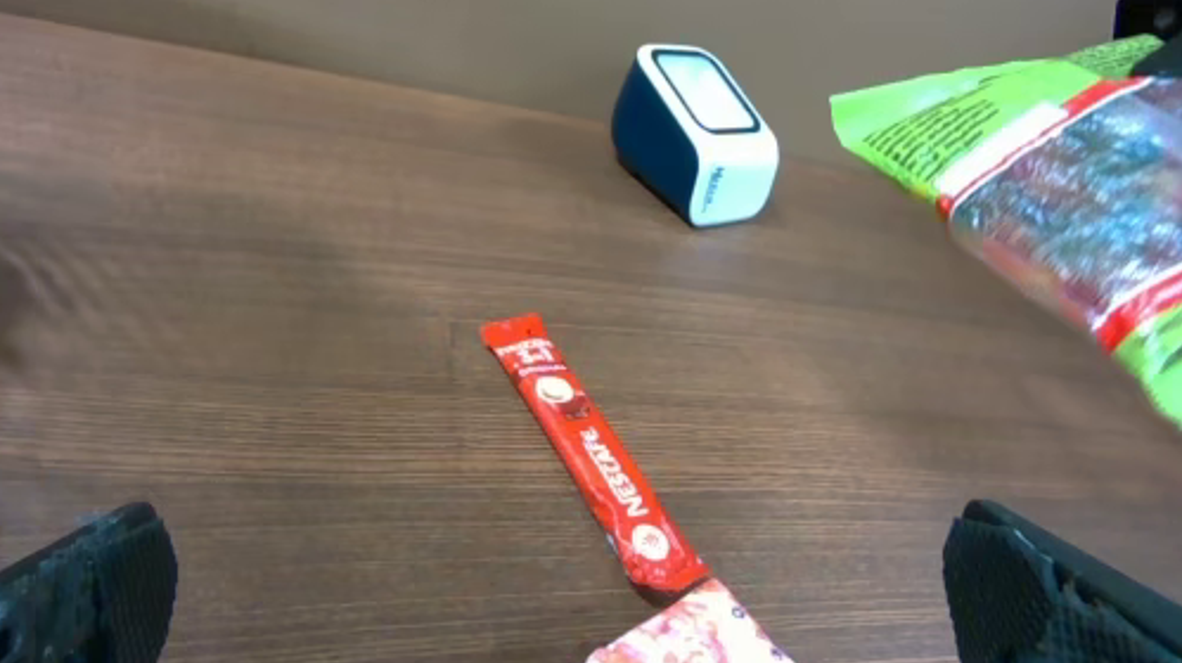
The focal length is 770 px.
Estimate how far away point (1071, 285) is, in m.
0.212
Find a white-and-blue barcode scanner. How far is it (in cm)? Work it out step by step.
Position in the image: (695, 140)
Edges: (630, 72), (762, 204)
Size in pixels = sqrt((762 - 630)^2 + (204 - 72)^2) = 187 px
True size: about 13.5 cm
Distance from the camera = focal length * true size / size in pixels = 770 * 13.5 / 187 = 55.6 cm
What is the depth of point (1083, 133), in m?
0.243
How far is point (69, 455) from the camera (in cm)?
26.6
